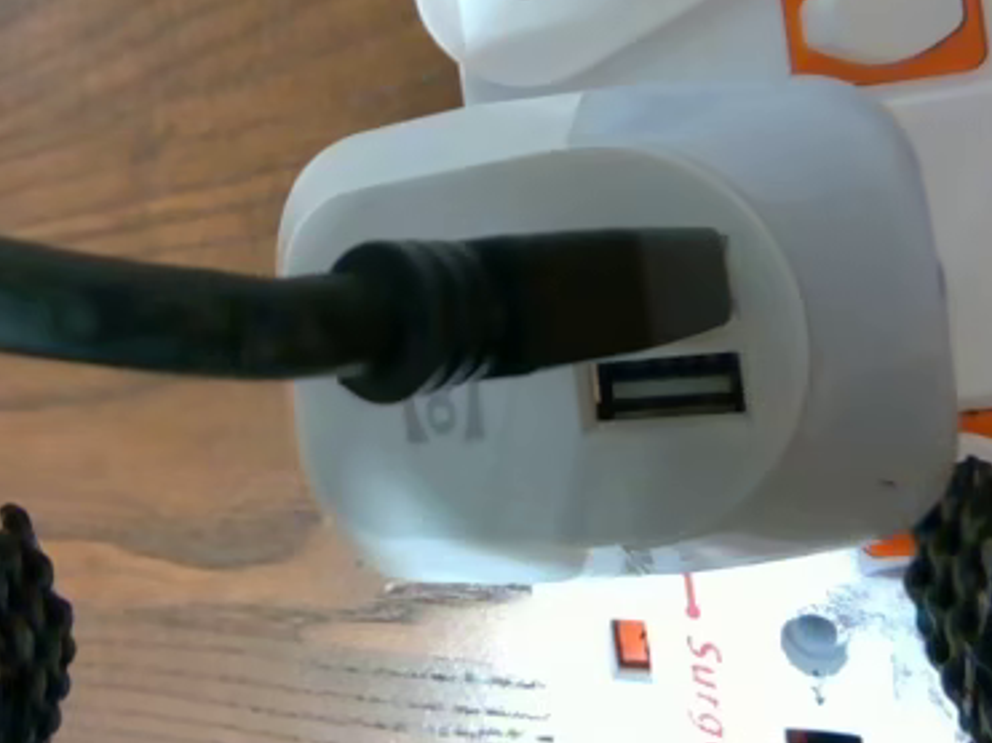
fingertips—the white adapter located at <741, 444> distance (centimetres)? 3.8
